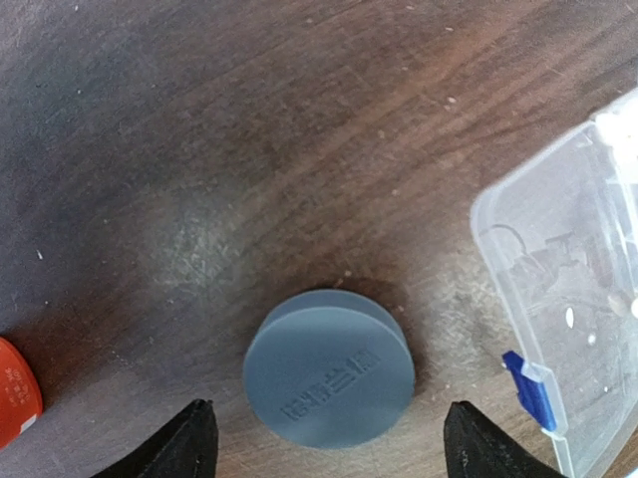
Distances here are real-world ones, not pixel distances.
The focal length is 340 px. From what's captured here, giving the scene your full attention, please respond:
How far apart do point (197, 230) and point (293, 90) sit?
0.054 metres

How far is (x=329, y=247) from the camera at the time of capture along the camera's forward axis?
103mm

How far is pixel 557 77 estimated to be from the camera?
0.090 metres

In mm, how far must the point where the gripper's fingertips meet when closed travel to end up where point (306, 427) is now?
8

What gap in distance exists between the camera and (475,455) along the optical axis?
0.068m

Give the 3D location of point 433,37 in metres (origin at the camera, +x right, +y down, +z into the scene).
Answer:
(0.034, -0.069, 0.091)

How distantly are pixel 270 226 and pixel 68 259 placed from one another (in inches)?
3.50

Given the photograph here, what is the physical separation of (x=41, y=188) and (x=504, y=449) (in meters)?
0.183

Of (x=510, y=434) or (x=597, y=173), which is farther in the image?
(x=510, y=434)

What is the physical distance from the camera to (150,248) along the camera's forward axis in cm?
10.6

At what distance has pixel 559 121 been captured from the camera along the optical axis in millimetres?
93

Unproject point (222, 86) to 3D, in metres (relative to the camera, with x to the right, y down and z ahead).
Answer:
(-0.034, -0.053, 0.096)

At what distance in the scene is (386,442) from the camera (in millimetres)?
115

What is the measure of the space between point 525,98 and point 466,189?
0.040m

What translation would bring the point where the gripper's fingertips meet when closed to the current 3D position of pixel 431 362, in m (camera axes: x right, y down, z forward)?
(0.035, -0.013, 0.016)

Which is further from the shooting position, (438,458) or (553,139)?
(438,458)

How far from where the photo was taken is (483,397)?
0.363 ft

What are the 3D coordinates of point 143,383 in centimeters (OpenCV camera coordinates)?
(-7.6, 5.5, 11.6)

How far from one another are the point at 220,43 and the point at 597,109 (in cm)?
13.8

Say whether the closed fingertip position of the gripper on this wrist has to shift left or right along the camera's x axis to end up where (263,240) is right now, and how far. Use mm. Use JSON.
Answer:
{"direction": "left", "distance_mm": 21}

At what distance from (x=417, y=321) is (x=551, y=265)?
0.053 m

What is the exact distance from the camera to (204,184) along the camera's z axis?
102 millimetres

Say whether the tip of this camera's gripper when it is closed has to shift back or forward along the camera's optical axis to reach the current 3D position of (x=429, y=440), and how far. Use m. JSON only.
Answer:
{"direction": "forward", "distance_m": 0.022}

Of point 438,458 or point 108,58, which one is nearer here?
point 108,58

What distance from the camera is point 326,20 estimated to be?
0.299 feet
